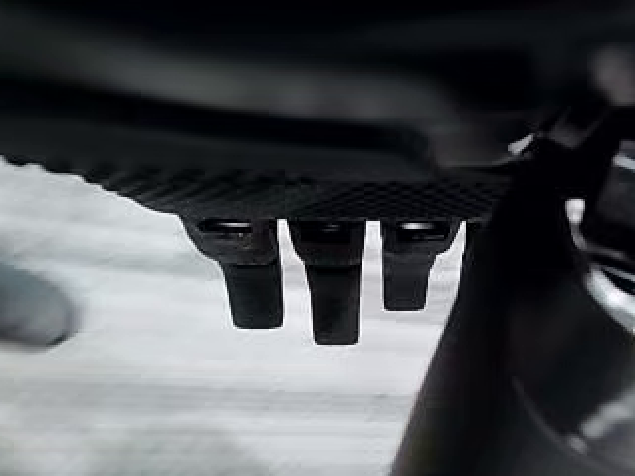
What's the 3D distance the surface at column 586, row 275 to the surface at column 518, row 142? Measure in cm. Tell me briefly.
My estimate is 1.8 cm.
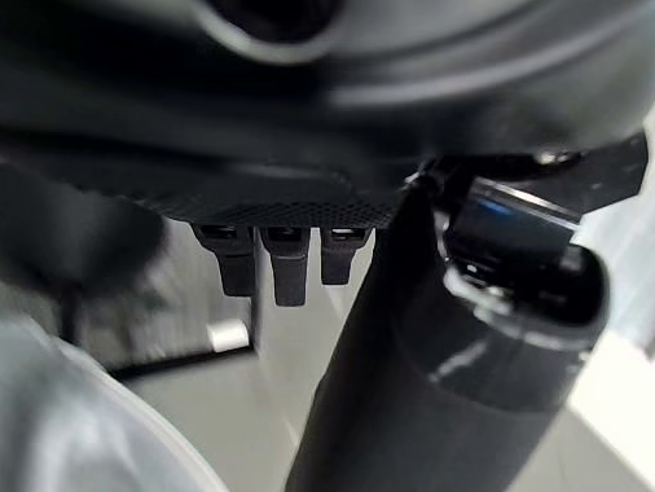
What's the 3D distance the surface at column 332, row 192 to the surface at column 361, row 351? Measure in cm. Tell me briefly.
My estimate is 2.9 cm.
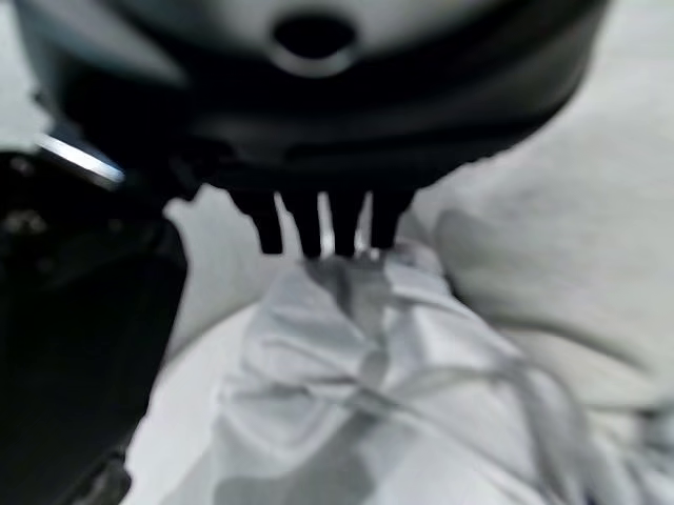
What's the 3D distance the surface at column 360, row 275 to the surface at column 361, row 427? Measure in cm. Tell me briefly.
My estimate is 4.8 cm.
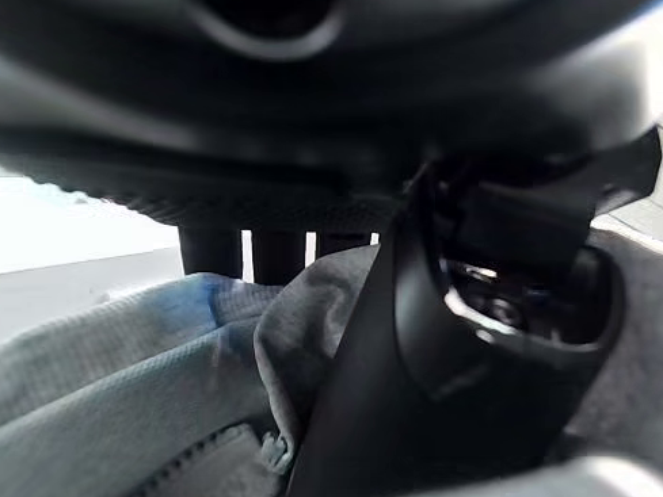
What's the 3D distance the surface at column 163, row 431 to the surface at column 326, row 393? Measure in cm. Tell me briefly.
My estimate is 3.7 cm.
